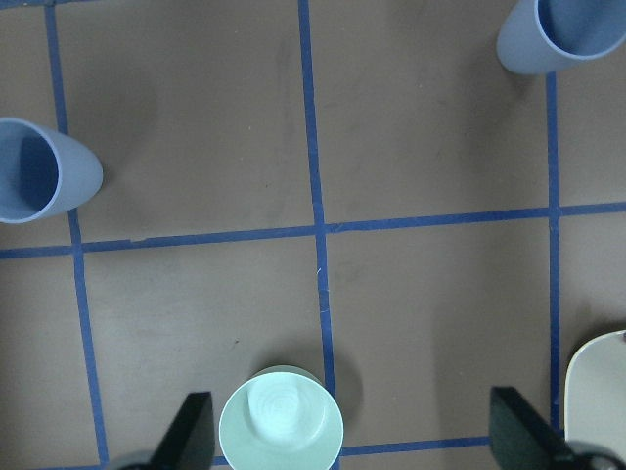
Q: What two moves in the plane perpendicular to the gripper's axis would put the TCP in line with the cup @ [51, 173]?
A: Move 0.273m to the left and 0.089m up.
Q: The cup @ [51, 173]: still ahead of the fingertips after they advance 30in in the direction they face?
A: No.
